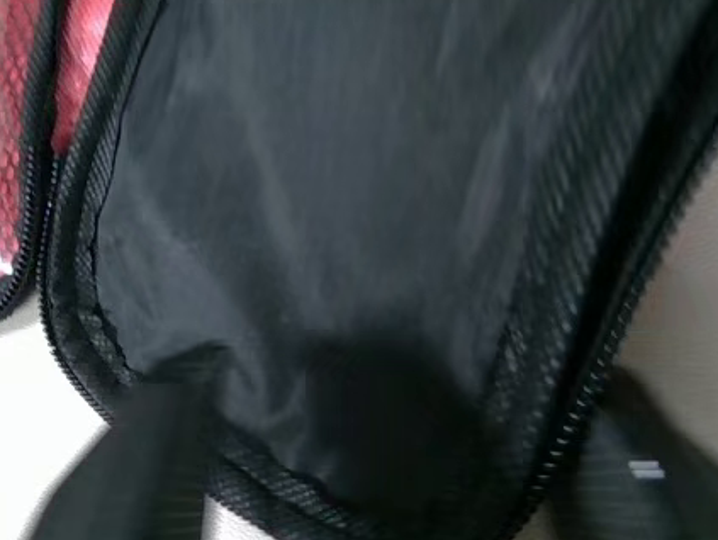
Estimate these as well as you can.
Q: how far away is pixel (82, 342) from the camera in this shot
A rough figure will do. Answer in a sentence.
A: From where the picture was taken, pixel (82, 342) is about 13 cm away.
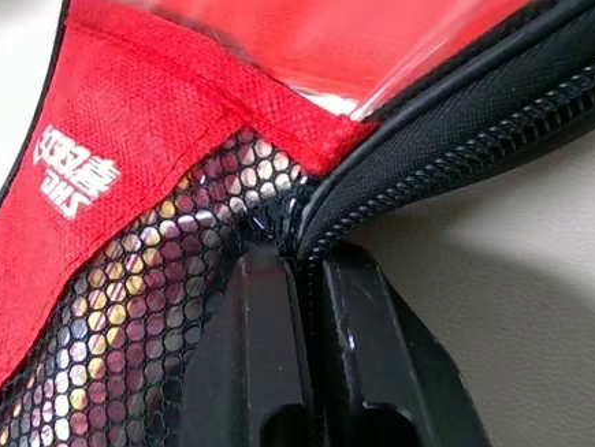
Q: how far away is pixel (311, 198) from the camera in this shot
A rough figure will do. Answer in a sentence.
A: From where the picture was taken, pixel (311, 198) is about 8 cm away.
